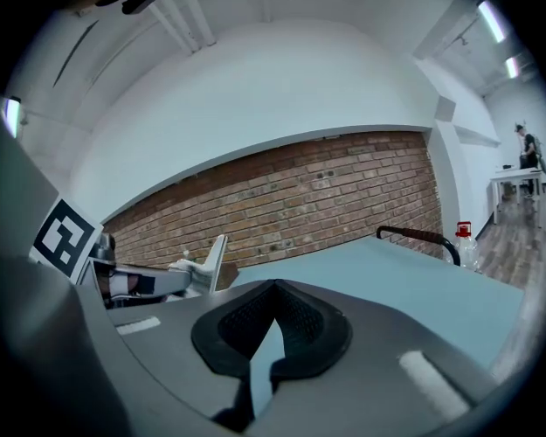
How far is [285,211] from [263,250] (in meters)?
0.269

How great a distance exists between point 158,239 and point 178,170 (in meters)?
0.587

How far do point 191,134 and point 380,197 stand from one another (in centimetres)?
124.5

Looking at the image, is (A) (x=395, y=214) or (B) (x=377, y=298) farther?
(A) (x=395, y=214)

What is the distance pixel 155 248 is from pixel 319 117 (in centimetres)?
145.5

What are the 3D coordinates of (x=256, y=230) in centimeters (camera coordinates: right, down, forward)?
(-9.9, 7.0, 77.7)

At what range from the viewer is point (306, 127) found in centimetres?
59.0

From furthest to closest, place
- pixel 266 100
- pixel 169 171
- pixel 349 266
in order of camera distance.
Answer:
pixel 169 171 > pixel 266 100 > pixel 349 266

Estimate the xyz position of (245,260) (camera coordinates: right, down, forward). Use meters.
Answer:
(-0.168, 0.258, 0.792)

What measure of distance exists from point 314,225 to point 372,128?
720 mm

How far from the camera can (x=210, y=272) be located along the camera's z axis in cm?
18.9

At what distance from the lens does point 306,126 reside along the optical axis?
58.9 cm

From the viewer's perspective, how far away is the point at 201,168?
2.288ft

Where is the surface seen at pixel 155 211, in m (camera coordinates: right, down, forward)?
(-0.921, -0.055, 0.831)

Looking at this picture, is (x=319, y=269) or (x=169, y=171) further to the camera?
(x=169, y=171)

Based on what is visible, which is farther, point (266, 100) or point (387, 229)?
point (266, 100)

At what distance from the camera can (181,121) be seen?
640 mm

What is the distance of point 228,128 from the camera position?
2.038 ft

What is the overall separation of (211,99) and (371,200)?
1201mm

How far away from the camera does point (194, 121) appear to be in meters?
0.633

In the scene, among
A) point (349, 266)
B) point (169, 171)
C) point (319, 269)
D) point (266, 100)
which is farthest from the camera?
point (169, 171)

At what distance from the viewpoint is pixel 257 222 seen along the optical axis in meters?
0.774

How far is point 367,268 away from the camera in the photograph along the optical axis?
0.420 m
